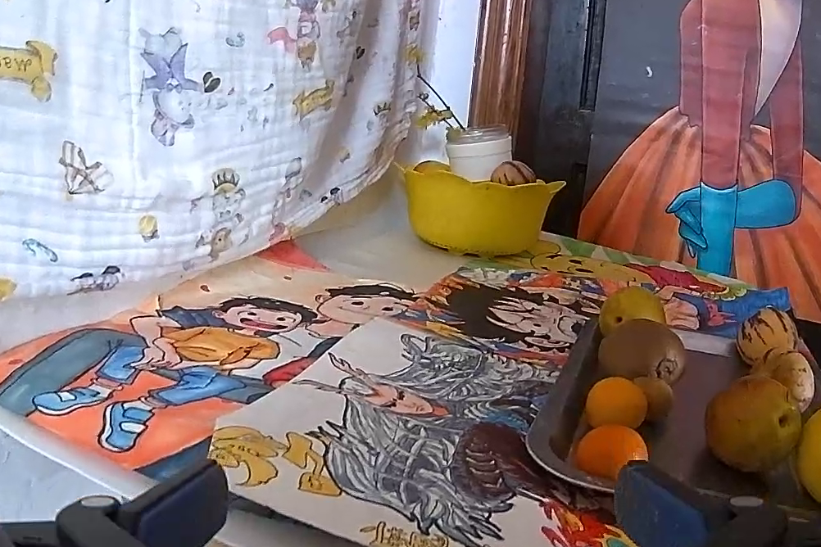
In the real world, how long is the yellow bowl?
16.6 centimetres
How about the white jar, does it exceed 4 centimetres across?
Yes
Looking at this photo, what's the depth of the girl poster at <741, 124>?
94.3 centimetres
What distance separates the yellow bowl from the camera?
70.2 centimetres
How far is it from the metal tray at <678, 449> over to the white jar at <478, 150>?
48.2 centimetres
